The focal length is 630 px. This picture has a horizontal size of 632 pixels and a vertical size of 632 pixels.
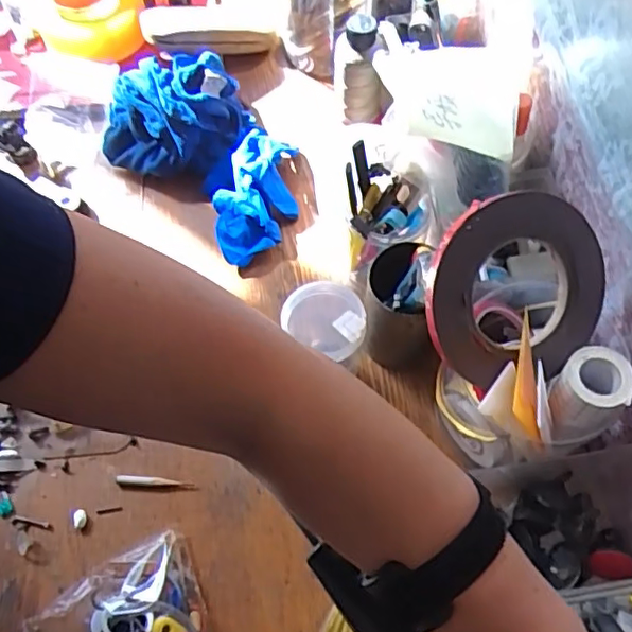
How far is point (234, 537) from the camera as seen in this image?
20.13 inches

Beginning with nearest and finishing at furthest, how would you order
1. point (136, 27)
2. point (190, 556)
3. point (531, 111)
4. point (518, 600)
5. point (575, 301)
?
point (518, 600), point (575, 301), point (190, 556), point (531, 111), point (136, 27)

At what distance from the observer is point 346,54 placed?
2.022 feet

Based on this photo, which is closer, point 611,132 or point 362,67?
point 611,132

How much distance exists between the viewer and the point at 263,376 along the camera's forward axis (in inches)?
10.09

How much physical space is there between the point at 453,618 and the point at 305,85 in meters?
0.593

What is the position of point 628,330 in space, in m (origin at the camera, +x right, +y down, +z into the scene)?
(0.232, 0.011, 0.465)

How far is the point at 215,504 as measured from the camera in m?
0.524

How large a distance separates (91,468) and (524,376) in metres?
0.362

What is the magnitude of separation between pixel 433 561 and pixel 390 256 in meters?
0.285

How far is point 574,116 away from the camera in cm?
51.0

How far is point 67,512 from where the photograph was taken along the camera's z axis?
20.39 inches

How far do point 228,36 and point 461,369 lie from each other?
0.510m

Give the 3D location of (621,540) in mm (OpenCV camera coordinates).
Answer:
(241, 177, 494)

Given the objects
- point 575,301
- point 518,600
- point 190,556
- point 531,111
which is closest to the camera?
point 518,600

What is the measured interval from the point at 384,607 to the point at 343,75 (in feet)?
1.682

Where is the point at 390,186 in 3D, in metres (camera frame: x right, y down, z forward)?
(0.064, -0.112, 0.538)

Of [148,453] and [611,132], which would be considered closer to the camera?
[611,132]

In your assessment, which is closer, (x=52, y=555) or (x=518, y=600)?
(x=518, y=600)

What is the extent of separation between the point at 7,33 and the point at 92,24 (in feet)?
0.387

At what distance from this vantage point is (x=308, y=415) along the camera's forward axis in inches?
10.26

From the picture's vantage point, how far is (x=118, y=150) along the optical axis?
0.662 meters

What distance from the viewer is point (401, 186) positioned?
530mm
